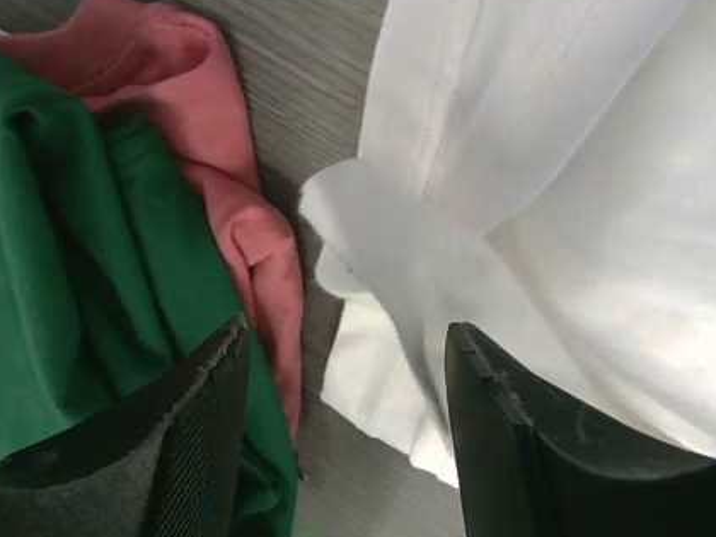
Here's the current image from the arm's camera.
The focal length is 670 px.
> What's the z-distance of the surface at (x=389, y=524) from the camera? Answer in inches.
Maybe 11.8 inches.
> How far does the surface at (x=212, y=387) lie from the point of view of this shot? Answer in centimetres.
Approximately 10.7 centimetres.
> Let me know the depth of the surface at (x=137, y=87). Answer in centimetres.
19.7 centimetres, roughly.
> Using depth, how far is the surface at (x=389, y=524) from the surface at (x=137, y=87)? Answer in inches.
That's roughly 8.4 inches.
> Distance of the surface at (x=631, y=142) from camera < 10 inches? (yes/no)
Yes.
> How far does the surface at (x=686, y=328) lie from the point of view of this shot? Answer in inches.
I'd estimate 6.4 inches.
